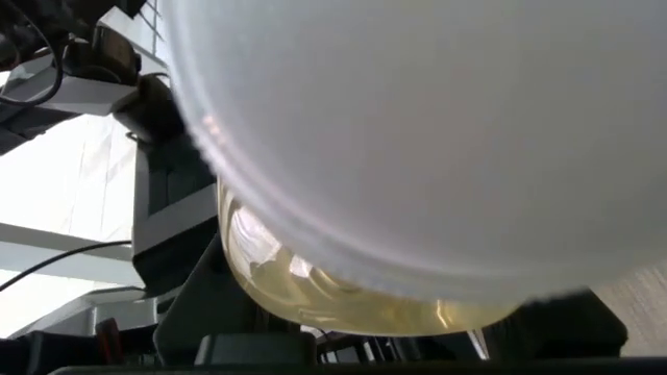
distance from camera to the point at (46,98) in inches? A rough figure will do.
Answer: 15
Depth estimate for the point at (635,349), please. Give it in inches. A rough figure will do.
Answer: 9
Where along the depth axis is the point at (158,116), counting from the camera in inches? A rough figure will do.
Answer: 19
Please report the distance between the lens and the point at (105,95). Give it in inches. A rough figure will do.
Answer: 17
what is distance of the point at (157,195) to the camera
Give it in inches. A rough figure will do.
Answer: 19
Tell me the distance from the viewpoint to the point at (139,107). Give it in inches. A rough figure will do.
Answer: 18
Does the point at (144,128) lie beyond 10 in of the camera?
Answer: yes
